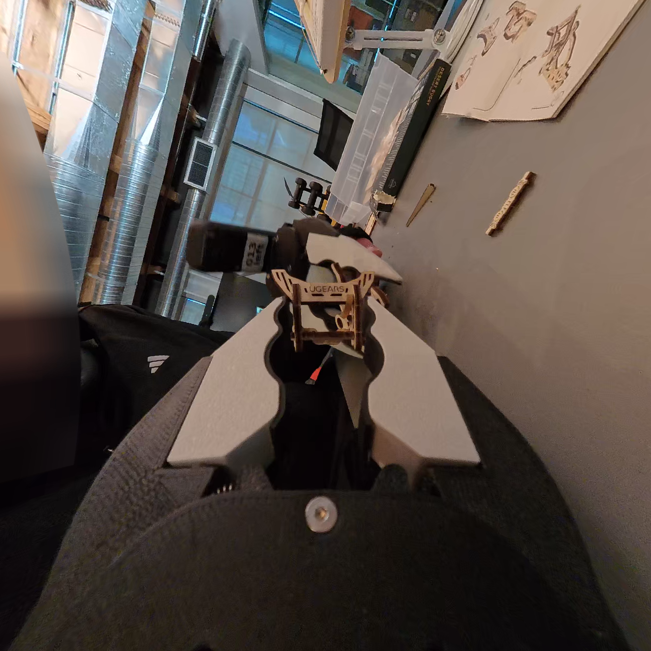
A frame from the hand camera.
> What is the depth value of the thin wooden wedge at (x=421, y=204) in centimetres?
Its depth is about 28.4 cm.
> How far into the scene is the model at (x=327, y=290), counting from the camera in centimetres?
14.7 cm from the camera.
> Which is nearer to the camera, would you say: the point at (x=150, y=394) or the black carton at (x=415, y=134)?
The point at (x=150, y=394) is nearer the lens.
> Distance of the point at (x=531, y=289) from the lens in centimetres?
Roughly 11.4 cm from the viewpoint.
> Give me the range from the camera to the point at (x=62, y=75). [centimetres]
Depth: 219.8 cm.
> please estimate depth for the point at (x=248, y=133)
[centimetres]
Maybe 489.8 cm.
